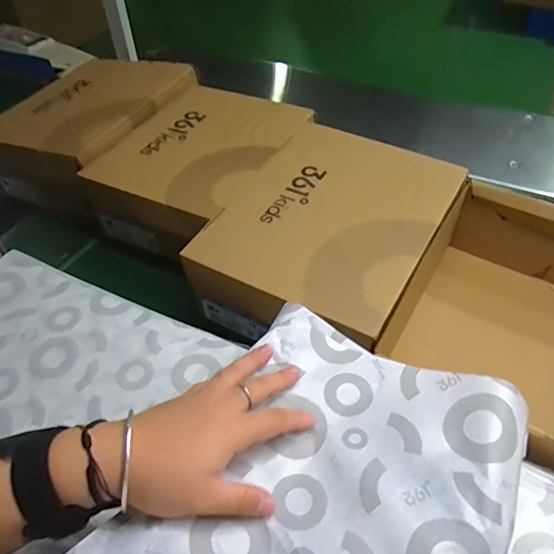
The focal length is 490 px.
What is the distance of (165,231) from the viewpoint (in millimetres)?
686

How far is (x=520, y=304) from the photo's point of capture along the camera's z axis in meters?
0.654

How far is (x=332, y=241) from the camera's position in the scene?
1.852 feet

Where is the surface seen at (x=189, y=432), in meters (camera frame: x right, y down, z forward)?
(-0.053, 0.095, 0.297)

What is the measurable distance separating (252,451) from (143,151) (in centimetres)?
49.8

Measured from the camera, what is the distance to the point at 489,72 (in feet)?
6.605

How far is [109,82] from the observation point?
0.802 metres

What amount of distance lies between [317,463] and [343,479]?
0.067ft

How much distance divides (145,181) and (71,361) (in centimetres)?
27.6

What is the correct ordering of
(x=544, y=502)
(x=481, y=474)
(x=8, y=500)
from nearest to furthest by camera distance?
(x=8, y=500)
(x=481, y=474)
(x=544, y=502)

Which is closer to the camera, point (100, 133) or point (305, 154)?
point (305, 154)

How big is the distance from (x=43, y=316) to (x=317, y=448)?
0.332m

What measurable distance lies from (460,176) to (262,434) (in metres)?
0.459

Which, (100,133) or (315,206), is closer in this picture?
(315,206)

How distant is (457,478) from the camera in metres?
0.302

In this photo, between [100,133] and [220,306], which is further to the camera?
[100,133]

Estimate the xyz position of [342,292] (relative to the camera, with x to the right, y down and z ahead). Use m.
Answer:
(0.070, 0.017, 0.517)

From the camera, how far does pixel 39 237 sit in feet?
2.458

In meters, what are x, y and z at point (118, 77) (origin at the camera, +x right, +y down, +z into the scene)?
(-0.263, -0.332, 0.809)

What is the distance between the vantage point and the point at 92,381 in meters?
0.458

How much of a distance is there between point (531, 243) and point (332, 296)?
30.1 centimetres

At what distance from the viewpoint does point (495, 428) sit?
317mm

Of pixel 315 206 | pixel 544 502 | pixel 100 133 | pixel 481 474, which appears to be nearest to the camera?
pixel 481 474
